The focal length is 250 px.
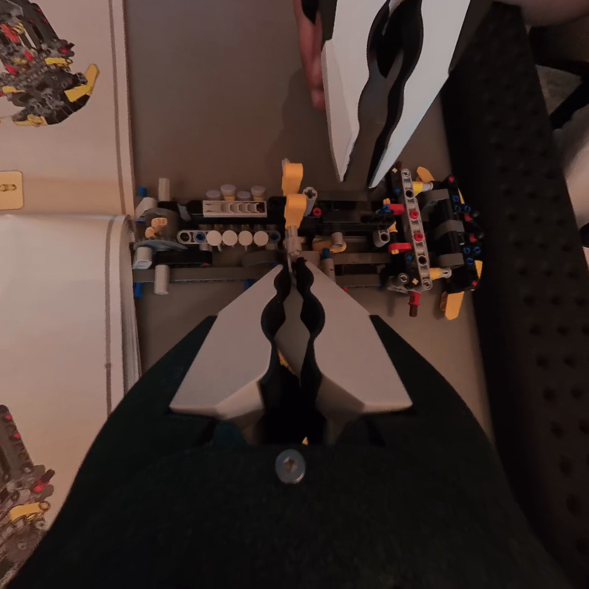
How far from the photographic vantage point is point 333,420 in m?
0.071

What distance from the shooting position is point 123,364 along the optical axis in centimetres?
13.4

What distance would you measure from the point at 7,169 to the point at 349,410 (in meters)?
0.229

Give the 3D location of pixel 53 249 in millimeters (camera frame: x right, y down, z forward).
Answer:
(-129, -24, 132)

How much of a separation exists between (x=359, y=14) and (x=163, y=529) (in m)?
0.196

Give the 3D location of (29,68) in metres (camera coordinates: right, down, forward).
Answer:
(-0.176, -0.151, 0.164)

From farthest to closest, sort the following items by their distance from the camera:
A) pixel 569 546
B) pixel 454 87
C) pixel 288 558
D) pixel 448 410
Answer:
1. pixel 454 87
2. pixel 569 546
3. pixel 448 410
4. pixel 288 558

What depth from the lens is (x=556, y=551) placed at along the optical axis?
14.5cm

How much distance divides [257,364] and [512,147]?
10.73 inches

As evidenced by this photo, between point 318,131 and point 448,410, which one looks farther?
point 318,131

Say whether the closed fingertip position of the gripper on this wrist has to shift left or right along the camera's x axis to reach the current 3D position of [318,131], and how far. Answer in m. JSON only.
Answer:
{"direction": "right", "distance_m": 0.020}

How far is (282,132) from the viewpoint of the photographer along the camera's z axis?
0.194 metres

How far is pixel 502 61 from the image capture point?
22.5 centimetres

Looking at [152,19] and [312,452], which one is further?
[152,19]

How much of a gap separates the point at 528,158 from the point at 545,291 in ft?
0.374

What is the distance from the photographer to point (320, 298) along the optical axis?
0.105 m

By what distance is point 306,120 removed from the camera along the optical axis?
20.0 centimetres

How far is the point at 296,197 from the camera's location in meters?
0.110

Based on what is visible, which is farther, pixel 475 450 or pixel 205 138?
pixel 205 138

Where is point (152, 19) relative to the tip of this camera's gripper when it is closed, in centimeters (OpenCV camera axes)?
(-11.0, -19.9, 3.9)

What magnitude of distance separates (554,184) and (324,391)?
0.897ft

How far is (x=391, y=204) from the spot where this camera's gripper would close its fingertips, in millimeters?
80

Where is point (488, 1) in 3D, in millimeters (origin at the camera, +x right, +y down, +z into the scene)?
(95, -144, 121)

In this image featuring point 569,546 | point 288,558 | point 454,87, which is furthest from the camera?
point 454,87

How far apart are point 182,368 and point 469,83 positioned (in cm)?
31.1

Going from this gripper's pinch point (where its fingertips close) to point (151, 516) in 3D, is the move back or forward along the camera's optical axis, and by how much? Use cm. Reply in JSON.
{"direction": "back", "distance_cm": 11.0}

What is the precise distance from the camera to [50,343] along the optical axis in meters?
0.129
